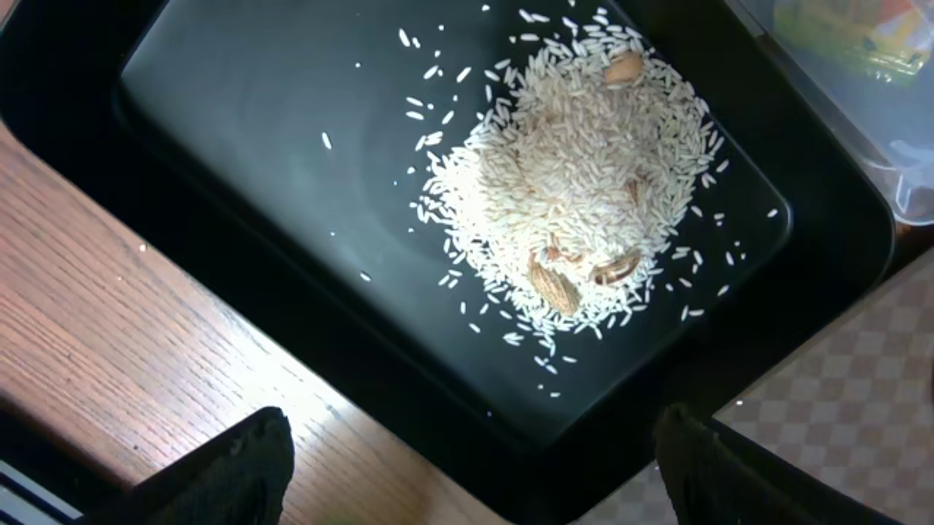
How far left or right, up or down, and forward or back must the fingertips move to reach the black tray at (x=536, y=464)? A rough figure will do. Reply in plain English. -> To get to the black tray at (x=536, y=464): 1 inch right, 5 inches down and 4 inches forward.
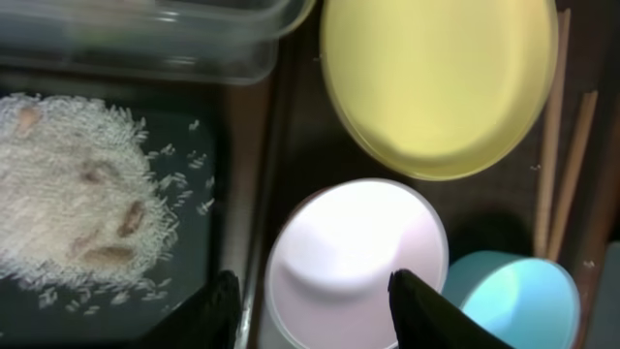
How far left or right, up or down, and forward or back must the fingertips move to reach the light blue bowl at (x=513, y=291)? A rough figure will do. Reply in plain English. -> To get to the light blue bowl at (x=513, y=291): 7 inches right, 6 inches down and 5 inches forward.
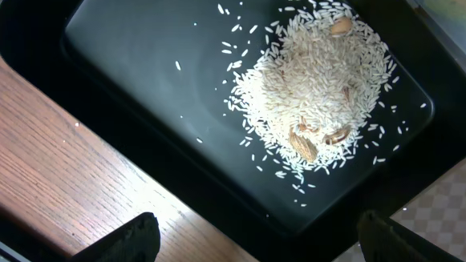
How far left or right, up or down, and forward or back must the fingertips move to reach the black tray at (x=295, y=241)? A rough figure will do. Reply in plain English. -> To get to the black tray at (x=295, y=241): 1 inch right, 5 inches down and 4 inches forward.
